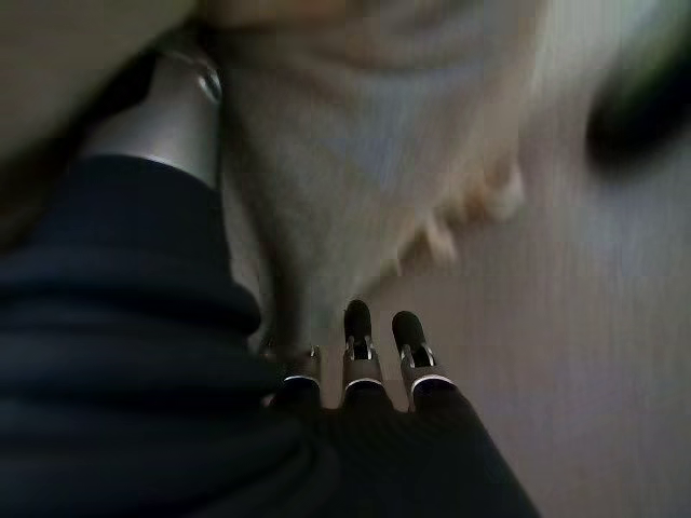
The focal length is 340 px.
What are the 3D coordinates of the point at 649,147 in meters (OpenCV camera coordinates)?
(0.261, -0.073, 0.276)

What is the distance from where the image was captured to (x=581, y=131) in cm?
28.7

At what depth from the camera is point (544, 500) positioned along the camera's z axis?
1.120ft

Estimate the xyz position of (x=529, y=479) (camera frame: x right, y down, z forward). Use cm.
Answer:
(20.6, 23.8, 34.3)

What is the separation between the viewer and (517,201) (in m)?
0.302

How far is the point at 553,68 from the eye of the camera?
11.34 inches

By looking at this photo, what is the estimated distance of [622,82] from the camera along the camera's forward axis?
274 millimetres

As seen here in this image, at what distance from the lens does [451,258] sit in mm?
329

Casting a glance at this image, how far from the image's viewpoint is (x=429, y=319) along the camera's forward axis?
345 mm

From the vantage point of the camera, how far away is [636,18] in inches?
10.41

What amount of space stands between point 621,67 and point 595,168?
3.12 inches

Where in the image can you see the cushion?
(346,139)
